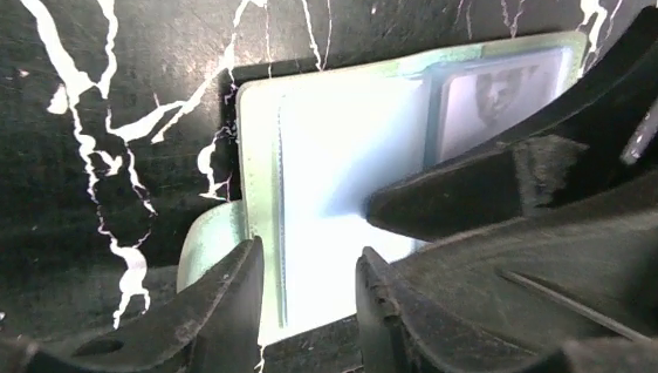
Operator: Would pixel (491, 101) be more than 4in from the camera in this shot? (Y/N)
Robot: Y
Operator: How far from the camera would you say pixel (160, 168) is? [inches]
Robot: Around 6.0in.
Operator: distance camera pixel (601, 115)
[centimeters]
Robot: Roughly 17.1cm from the viewpoint.
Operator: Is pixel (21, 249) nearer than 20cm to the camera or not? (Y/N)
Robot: Y
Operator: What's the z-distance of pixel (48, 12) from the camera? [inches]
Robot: That's 4.8in.
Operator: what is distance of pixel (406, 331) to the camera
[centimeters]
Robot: About 8.3cm from the camera.
